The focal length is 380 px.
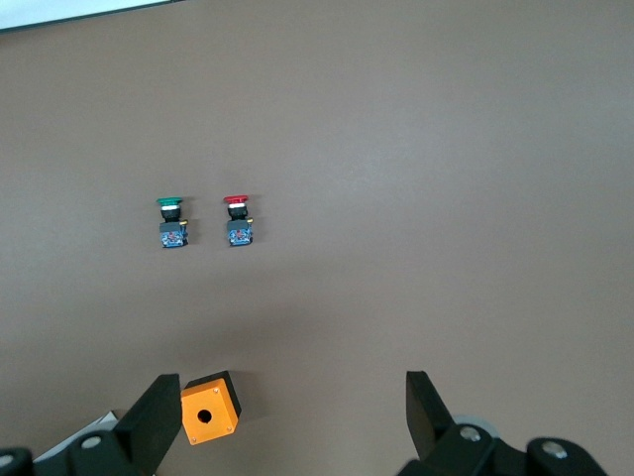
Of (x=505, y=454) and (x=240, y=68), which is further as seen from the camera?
(x=240, y=68)

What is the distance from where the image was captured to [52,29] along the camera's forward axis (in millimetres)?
600

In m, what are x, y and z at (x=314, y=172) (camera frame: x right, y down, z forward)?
(-0.008, -0.109, 0.620)

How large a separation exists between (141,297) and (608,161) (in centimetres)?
80.2

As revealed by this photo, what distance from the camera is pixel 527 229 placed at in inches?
24.79

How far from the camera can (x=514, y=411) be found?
0.654 meters

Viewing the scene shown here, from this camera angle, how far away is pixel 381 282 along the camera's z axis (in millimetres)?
635

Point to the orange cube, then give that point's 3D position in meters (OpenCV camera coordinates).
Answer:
[208,407], at (-0.170, 0.257, 0.584)

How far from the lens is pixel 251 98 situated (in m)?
0.610

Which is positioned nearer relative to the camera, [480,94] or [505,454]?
[505,454]

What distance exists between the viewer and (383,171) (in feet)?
2.036

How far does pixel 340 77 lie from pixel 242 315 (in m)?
0.418

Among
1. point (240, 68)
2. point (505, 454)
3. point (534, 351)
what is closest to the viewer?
point (505, 454)

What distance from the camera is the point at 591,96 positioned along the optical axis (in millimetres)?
613

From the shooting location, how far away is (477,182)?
0.623 m

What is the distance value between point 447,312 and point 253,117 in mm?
452

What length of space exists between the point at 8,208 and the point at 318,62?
1.825ft

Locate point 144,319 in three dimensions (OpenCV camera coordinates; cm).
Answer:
(-29.2, 13.4, 63.7)
